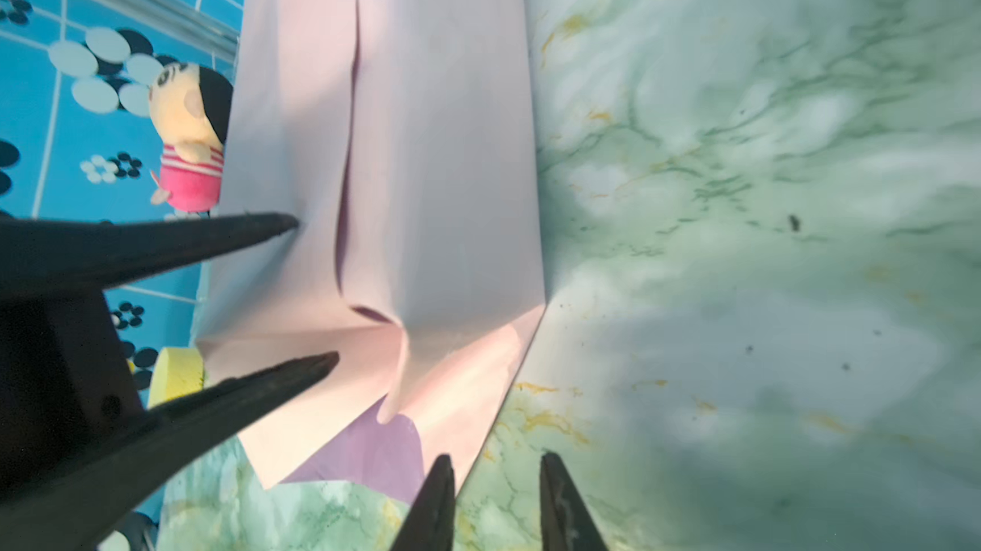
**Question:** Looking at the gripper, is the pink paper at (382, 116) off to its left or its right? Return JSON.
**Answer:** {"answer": "left"}

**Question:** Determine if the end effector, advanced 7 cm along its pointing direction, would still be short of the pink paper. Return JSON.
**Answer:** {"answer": false}

